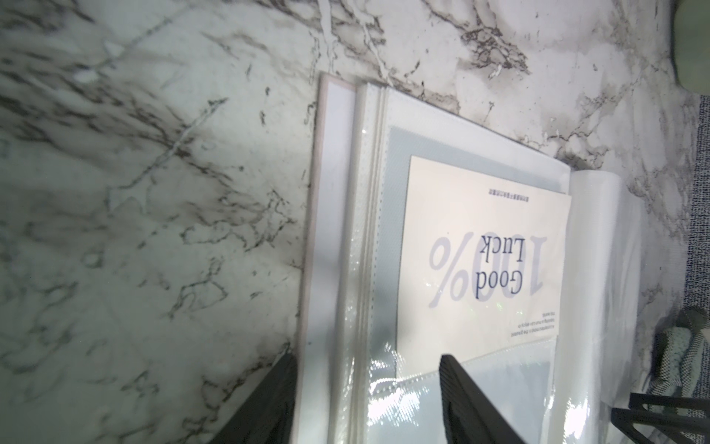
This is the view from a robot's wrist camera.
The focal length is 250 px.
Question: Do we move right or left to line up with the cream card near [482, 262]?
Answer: Pretty sure it's right.

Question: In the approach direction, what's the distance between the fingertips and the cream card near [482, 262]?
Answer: 46 mm forward.

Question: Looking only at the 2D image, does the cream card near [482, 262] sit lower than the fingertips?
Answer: No.

